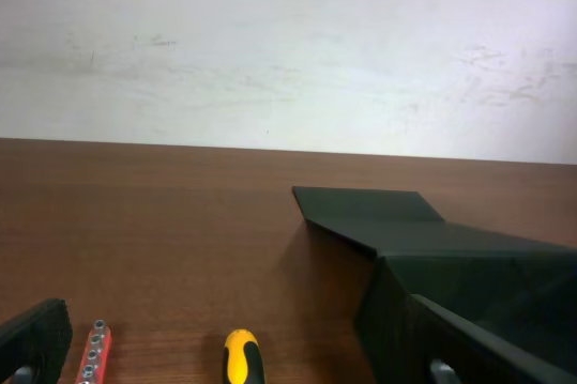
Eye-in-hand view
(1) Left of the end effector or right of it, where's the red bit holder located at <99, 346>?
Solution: left
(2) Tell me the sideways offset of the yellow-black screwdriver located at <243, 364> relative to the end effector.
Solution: 0.5 centimeters right
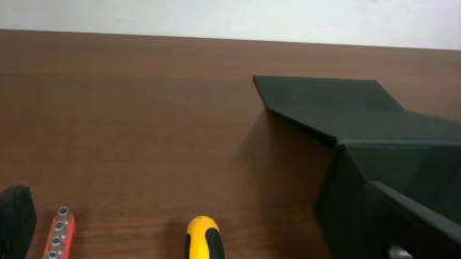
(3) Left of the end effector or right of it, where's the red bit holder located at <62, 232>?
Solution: left
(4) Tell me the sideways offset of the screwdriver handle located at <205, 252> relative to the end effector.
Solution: 0.5 centimeters right
